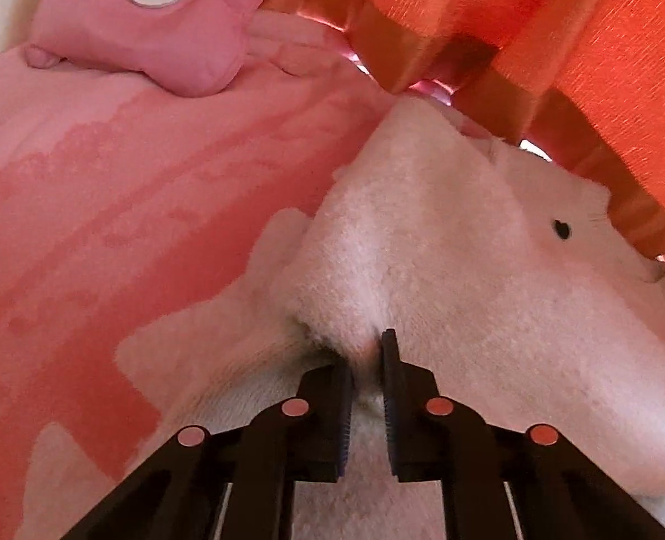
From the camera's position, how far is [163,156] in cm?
15.4

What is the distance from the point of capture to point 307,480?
0.223 ft

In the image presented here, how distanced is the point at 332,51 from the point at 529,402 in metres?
0.272

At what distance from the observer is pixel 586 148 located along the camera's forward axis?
9.01 inches

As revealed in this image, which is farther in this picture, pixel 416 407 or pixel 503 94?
pixel 503 94

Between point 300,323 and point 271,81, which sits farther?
point 271,81

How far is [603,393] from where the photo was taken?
137 mm

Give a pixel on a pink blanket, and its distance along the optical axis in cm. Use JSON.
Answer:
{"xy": [89, 226], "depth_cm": 12.2}

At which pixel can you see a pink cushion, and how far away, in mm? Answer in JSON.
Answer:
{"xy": [161, 31], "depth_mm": 159}

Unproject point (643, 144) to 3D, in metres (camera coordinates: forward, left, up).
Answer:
(0.182, -0.257, 0.104)

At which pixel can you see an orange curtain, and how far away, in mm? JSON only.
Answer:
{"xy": [589, 4], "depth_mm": 122}

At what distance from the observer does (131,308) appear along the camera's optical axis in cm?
11.3

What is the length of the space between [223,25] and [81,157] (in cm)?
11.9

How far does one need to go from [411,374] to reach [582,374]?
0.391 feet

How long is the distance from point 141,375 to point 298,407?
0.062 meters

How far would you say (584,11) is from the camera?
0.128 m

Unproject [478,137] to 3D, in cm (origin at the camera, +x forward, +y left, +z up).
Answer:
(25.0, -12.0, 10.9)

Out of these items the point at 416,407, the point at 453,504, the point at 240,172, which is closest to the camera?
the point at 453,504

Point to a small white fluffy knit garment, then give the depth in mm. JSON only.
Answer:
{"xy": [505, 281], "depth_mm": 152}

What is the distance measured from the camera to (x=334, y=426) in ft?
0.250

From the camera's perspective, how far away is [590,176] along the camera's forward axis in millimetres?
247
